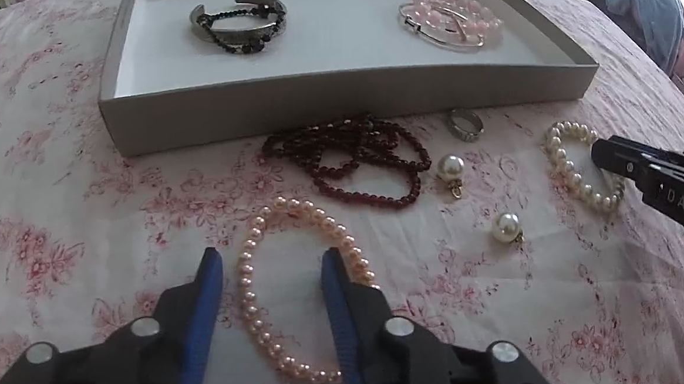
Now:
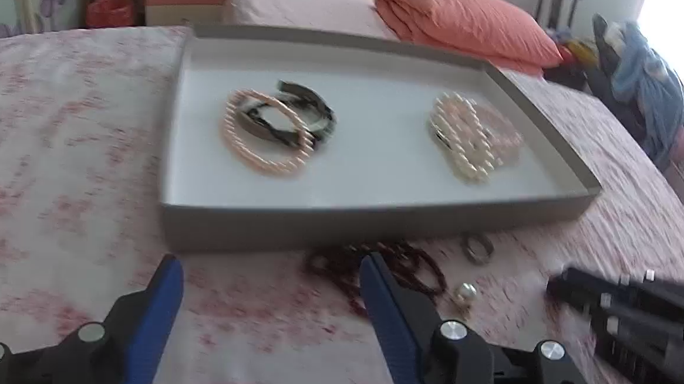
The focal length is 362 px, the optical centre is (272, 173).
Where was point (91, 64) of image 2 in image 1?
[54, 19]
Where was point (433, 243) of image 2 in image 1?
[411, 120]
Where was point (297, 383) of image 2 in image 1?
[260, 276]
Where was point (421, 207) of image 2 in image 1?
[382, 71]
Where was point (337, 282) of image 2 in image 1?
[301, 164]
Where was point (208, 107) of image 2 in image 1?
[164, 28]
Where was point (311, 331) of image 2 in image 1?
[273, 218]
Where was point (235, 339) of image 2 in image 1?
[189, 235]
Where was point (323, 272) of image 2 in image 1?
[285, 155]
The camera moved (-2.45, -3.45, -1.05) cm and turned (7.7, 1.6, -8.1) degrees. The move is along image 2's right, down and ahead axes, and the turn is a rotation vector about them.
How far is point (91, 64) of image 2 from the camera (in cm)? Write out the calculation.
In image 1: (54, 19)
Lens distortion: too large to triangulate
Estimated depth ≈ 29.3 cm
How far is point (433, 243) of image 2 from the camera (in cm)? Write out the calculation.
In image 1: (411, 120)
Lens distortion: too large to triangulate
Estimated depth ≈ 19.4 cm
